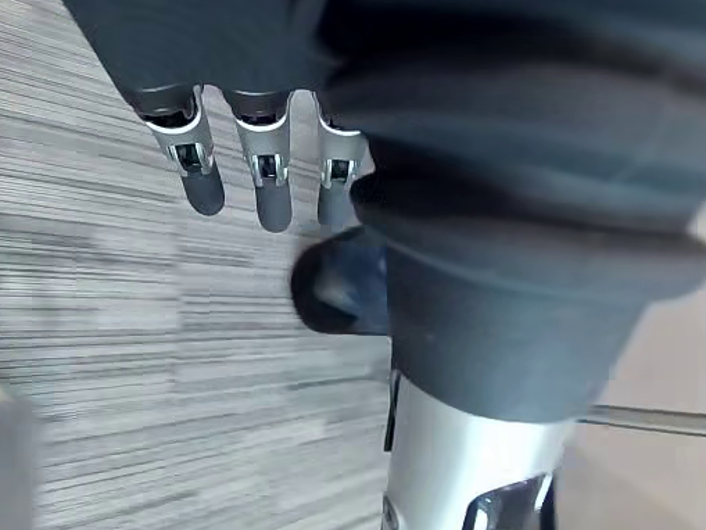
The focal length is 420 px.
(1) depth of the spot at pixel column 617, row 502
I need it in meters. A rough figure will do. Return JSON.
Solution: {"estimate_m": 1.10}
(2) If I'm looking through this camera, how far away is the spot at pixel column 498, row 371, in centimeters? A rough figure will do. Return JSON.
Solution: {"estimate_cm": 8}
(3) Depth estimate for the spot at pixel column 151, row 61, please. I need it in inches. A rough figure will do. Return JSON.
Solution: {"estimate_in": 3}
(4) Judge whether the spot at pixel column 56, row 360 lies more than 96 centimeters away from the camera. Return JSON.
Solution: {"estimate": false}
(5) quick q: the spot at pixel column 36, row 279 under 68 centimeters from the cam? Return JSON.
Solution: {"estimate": true}
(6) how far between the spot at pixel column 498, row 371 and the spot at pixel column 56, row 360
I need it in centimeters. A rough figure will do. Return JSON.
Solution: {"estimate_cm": 54}
